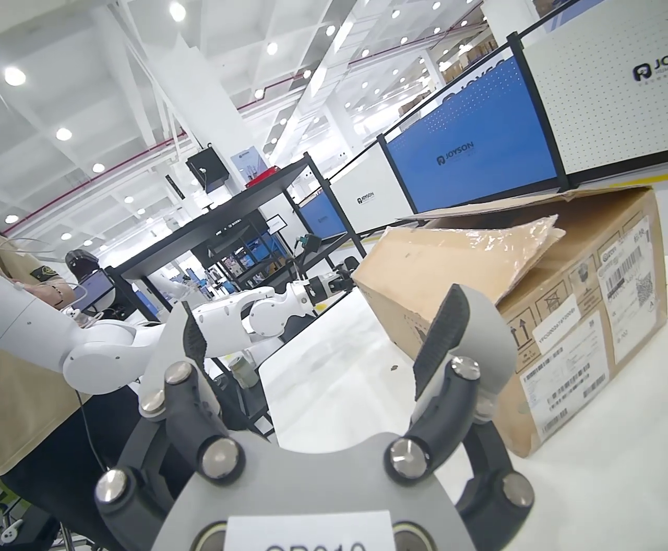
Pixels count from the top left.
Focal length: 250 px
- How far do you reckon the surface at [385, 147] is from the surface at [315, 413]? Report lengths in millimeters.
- 3126 mm
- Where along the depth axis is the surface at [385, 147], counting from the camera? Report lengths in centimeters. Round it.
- 292 cm
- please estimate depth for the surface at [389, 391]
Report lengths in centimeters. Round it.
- 41 cm
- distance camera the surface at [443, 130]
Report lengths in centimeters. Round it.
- 233 cm
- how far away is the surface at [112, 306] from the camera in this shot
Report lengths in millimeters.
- 1209 mm
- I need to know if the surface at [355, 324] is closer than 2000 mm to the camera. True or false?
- true
